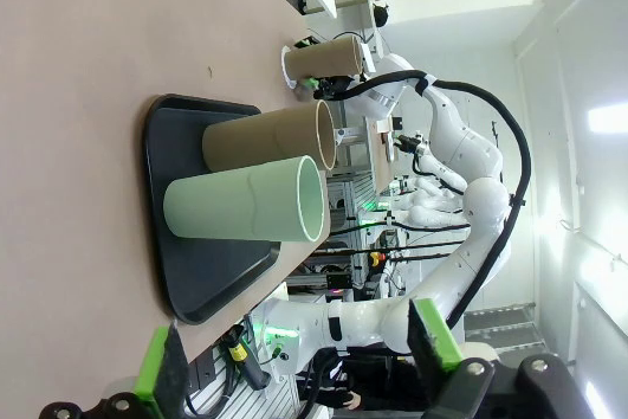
What does the mint cup at (x=271, y=201) measure across, in centimeters? Number only.
=> 7.0
how wide the tan-brown cup at (x=337, y=57) is, in centimeters? Number only.
=> 7.1
Camera-to-tan-brown cup at (x=337, y=57) range, in centimeters? Number only.
=> 91.0
The mint cup at (x=271, y=201) is how far from the camera, in centimeters? Number only.
=> 38.6
Checking: how far is the tan-brown cup at (x=337, y=57) from the mint cup at (x=271, y=201), in centimeters? Number only.
=> 59.3
How long is the mint cup at (x=271, y=201) from one end to the other, in centimeters? Number only.
=> 16.9
